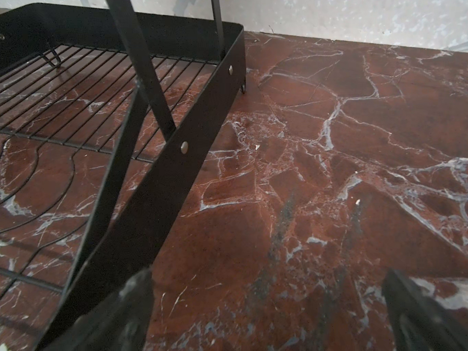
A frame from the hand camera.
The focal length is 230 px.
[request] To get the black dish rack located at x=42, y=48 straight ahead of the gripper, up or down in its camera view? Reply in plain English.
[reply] Move up in the image.
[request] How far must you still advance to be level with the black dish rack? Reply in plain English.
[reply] 10.4 inches.
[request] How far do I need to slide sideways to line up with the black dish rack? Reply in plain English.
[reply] 11.9 inches to the left to line up with the black dish rack.
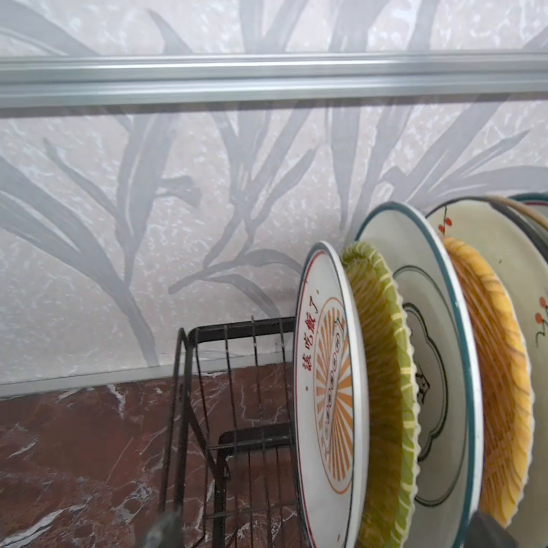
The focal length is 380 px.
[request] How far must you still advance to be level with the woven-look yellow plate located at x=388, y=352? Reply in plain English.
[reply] 3.6 inches.
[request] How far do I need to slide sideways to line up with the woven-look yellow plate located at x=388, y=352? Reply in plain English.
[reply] 1.2 inches to the right to line up with the woven-look yellow plate located at x=388, y=352.
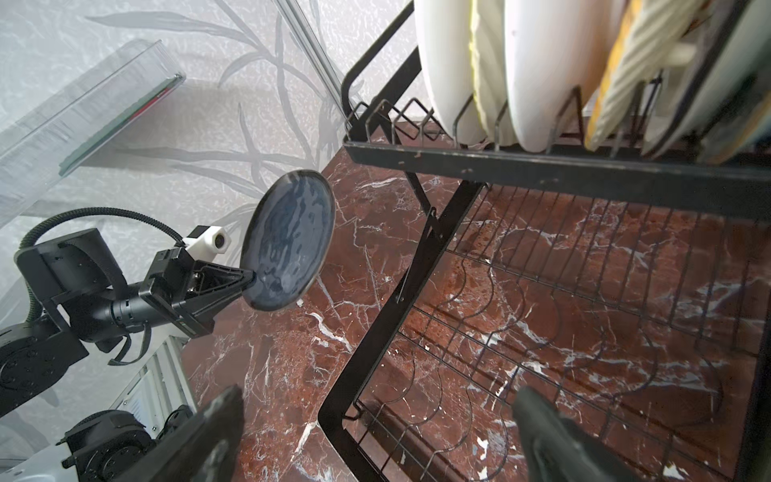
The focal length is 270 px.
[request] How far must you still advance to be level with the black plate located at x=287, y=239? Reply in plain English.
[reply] 10.1 inches.
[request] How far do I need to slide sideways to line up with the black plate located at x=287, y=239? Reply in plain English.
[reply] 4.7 inches to the left to line up with the black plate located at x=287, y=239.
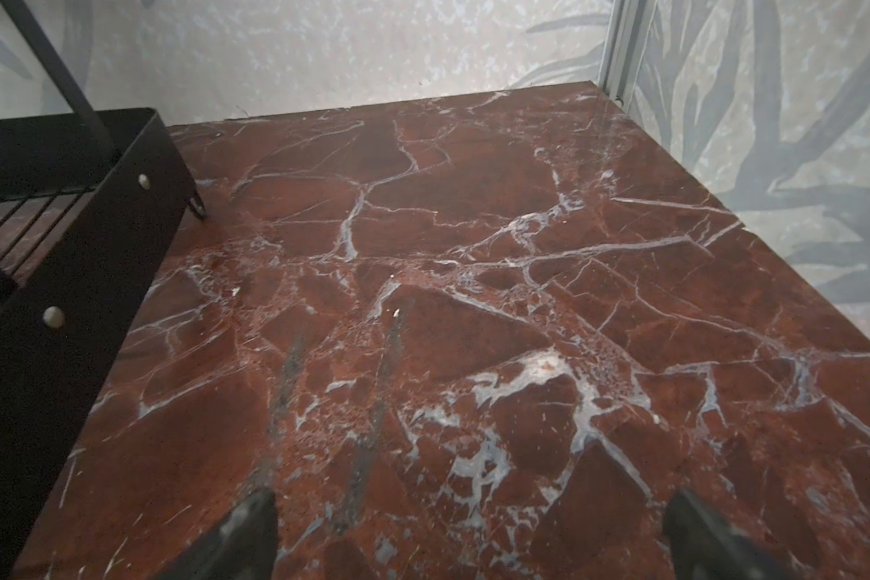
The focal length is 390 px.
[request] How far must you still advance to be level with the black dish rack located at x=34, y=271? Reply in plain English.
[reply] 2.8 inches.
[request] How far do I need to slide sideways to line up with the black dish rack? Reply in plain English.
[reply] 6.6 inches to the left to line up with the black dish rack.
